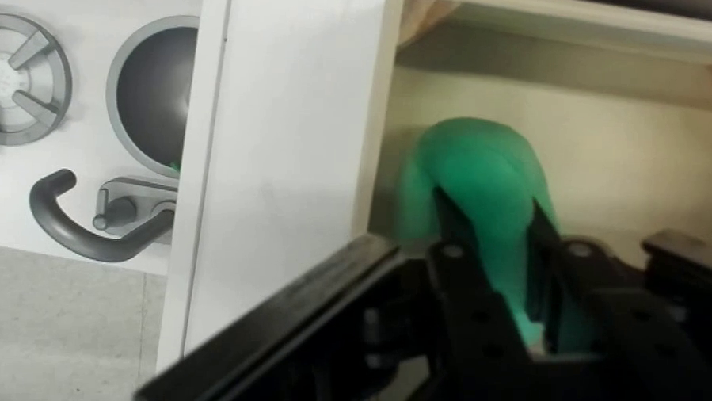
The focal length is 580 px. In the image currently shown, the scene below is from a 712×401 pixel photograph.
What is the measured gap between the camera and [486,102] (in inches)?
7.84

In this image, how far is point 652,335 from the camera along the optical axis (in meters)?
0.09

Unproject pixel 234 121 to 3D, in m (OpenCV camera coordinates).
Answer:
(-0.044, -0.029, 0.212)

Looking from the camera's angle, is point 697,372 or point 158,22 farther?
point 158,22

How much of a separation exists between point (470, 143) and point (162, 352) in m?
0.15

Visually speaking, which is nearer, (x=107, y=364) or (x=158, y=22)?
(x=158, y=22)

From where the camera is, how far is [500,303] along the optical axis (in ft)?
0.33

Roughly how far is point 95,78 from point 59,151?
86 millimetres

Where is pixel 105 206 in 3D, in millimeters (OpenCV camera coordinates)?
(-249, 5, 595)

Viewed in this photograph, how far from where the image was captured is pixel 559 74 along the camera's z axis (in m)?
0.20

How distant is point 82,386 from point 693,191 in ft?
4.02

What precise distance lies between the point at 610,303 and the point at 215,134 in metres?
0.15

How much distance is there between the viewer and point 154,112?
61.0cm

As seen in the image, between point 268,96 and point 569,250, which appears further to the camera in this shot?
point 268,96

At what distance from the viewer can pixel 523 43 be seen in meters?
0.19

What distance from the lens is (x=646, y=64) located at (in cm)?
19.1

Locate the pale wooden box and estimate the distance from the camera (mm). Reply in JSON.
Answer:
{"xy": [638, 18], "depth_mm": 140}

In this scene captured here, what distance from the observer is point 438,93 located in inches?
7.91
